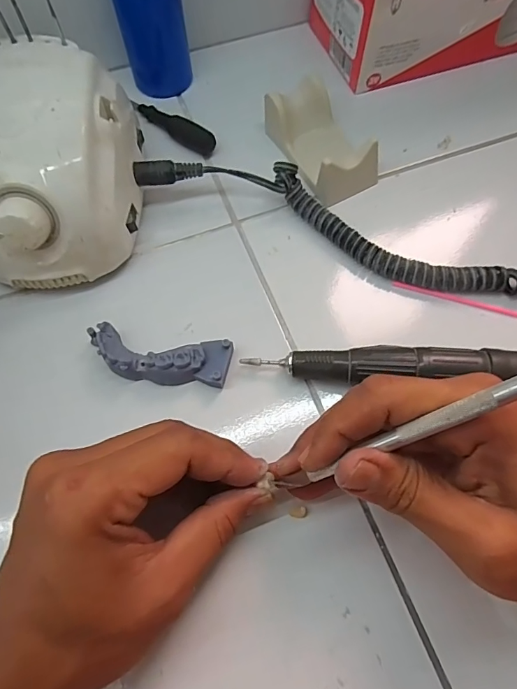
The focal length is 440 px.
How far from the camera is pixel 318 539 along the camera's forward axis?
0.774ft

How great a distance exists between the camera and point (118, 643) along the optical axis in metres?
0.172

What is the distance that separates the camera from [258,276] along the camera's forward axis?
11.98 inches

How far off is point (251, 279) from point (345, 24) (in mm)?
217

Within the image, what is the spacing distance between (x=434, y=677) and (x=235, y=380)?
18.0 cm

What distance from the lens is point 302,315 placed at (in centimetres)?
29.1

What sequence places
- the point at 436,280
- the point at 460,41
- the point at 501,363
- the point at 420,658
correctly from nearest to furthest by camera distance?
1. the point at 420,658
2. the point at 501,363
3. the point at 436,280
4. the point at 460,41

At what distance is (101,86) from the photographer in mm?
278

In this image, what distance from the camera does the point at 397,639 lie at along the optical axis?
21.9 cm

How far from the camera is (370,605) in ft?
0.738

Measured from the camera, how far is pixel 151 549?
7.47 inches

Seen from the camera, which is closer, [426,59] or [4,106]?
[4,106]

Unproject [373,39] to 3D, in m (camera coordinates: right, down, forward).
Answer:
(0.085, -0.225, 0.326)

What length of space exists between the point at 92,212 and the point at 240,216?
105mm

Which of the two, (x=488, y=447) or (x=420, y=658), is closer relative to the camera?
(x=488, y=447)

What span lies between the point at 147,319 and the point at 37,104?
0.137 m

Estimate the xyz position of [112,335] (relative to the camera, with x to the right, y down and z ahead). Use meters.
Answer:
(-0.089, -0.005, 0.270)

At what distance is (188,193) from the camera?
0.331 m

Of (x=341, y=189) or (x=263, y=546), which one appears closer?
(x=263, y=546)

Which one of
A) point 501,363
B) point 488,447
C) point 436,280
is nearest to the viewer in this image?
point 488,447

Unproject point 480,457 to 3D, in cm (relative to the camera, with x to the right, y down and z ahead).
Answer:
(9.0, 4.6, 18.0)

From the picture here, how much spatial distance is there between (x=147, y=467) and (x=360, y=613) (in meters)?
0.137

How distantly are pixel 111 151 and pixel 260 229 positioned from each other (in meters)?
0.110
